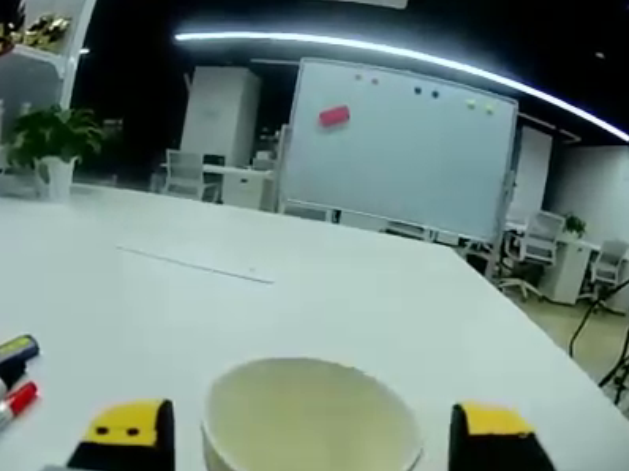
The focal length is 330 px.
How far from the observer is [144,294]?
0.369 meters

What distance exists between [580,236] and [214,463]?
485.4cm

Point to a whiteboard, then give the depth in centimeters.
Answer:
(403, 168), 121.7 centimeters

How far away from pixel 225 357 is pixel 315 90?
1.168 metres

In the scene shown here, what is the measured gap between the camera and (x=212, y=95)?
541.4 centimetres

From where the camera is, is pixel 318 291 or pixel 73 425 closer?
pixel 73 425

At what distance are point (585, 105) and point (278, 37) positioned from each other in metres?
4.285

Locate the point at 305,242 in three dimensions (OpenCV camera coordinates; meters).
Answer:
(-0.020, 0.017, 0.785)

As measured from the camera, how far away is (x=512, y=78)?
3.445 meters

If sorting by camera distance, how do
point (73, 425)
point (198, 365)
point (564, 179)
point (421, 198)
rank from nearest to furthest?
point (73, 425) → point (198, 365) → point (421, 198) → point (564, 179)

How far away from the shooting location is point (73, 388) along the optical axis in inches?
7.31

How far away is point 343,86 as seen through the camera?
1.205 m

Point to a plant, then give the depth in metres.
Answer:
[56, 138], 0.755 metres

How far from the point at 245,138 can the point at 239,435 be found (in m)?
6.208

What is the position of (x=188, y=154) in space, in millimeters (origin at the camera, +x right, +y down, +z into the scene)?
(-1317, -863, 3263)

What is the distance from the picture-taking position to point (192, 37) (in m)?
3.793

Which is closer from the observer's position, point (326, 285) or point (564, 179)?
point (326, 285)

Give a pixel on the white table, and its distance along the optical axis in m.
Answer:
(190,310), 0.358 m

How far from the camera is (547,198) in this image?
5279 mm

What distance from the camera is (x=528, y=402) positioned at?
0.252 m
